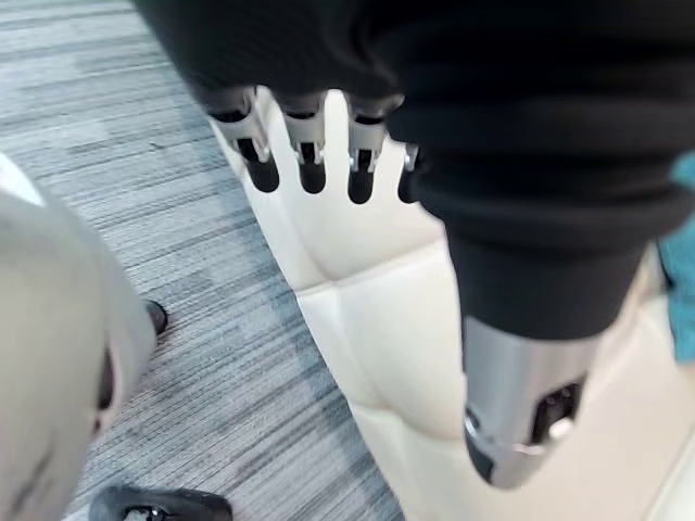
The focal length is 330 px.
| distant one of the spot at x=21, y=423, the spot at x=174, y=234 | The spot at x=174, y=234 |
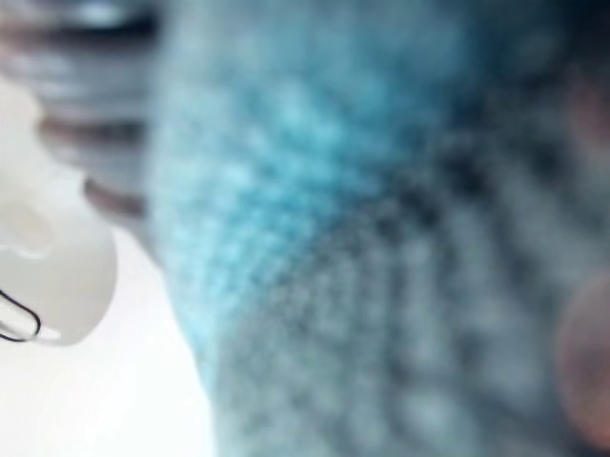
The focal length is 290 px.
| distant one of the spot at x=77, y=107, the spot at x=457, y=413 | The spot at x=77, y=107 |
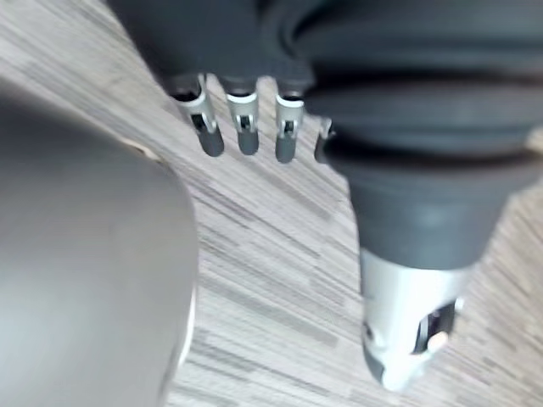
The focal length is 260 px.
| distant one of the spot at x=521, y=326, the spot at x=250, y=331 | The spot at x=521, y=326 |
